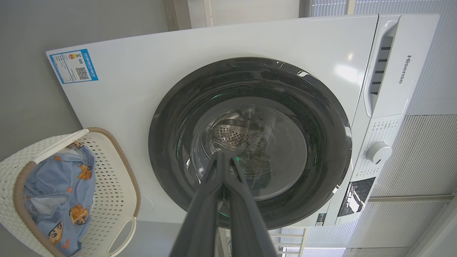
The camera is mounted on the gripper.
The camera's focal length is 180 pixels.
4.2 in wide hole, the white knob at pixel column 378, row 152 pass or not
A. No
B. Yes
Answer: B. Yes
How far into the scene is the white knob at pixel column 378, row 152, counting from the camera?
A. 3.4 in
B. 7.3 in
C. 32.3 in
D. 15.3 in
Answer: D. 15.3 in
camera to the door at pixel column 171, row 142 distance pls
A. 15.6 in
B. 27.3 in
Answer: A. 15.6 in
